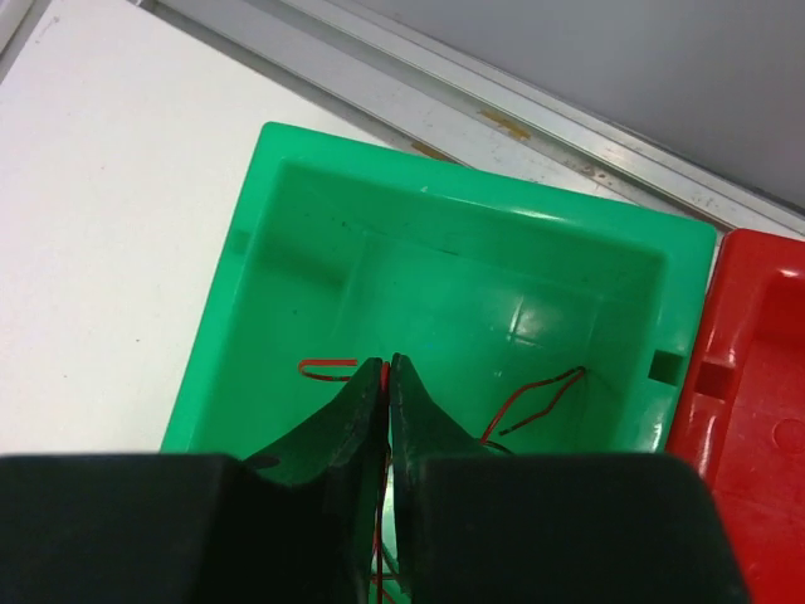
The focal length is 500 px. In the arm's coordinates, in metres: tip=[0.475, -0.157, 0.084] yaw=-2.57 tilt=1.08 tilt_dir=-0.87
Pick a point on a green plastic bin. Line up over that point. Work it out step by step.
Green plastic bin: pixel (365, 251)
Spot straight below the gripper: (422, 376)
Error right in the picture ≈ -0.021 m
Error up in the picture ≈ 0.051 m
Picture right, in the arm's axes = (cos(yaw), sin(yaw)) = (cos(-2.57), sin(-2.57)) = (-0.841, -0.541)
Picture up, in the arm's axes = (-sin(yaw), cos(yaw)) = (0.541, -0.841)
Move = error right * picture right + error up * picture up = -0.021 * (-0.841, -0.541) + 0.051 * (0.541, -0.841) = (0.045, -0.032) m
Target = tip + move = (0.475, -0.157) + (0.045, -0.032) = (0.520, -0.189) m
Length of the move = sqrt(0.045^2 + (-0.032)^2) = 0.055 m
Already lined up (within 0.02 m)? 0.055 >= 0.02, so no
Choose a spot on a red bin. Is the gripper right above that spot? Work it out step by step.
Red bin: pixel (738, 427)
Spot straight below the gripper: (422, 376)
Error right in the picture ≈ 0.111 m
Error up in the picture ≈ -0.019 m
Picture right, in the arm's axes = (cos(yaw), sin(yaw)) = (cos(-2.57), sin(-2.57)) = (-0.841, -0.541)
Picture up, in the arm's axes = (-sin(yaw), cos(yaw)) = (0.541, -0.841)
Move = error right * picture right + error up * picture up = 0.111 * (-0.841, -0.541) + (-0.019) * (0.541, -0.841) = (-0.104, -0.044) m
Target = tip + move = (0.475, -0.157) + (-0.104, -0.044) = (0.371, -0.201) m
Length of the move = sqrt((-0.104)^2 + (-0.044)^2) = 0.113 m
Lined up (within 0.02 m)? 0.113 >= 0.02, so no
